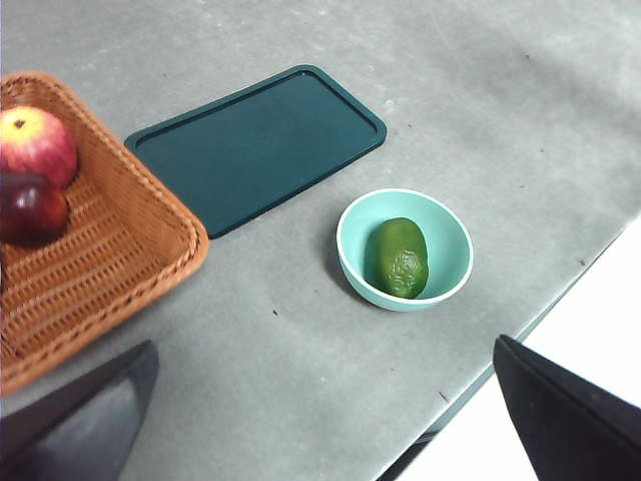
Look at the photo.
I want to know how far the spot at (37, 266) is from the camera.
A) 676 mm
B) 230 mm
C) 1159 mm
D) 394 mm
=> D
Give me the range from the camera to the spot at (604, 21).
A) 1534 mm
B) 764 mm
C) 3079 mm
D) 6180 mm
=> B
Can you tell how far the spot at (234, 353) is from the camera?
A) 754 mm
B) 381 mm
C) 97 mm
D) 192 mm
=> B
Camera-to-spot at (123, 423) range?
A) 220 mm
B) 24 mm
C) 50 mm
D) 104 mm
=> D
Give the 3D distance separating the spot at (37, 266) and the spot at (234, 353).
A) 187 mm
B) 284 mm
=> A
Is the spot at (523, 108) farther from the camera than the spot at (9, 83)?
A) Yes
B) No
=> A
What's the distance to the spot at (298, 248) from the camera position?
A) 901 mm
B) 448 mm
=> B
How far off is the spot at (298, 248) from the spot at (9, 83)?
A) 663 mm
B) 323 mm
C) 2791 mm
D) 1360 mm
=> B
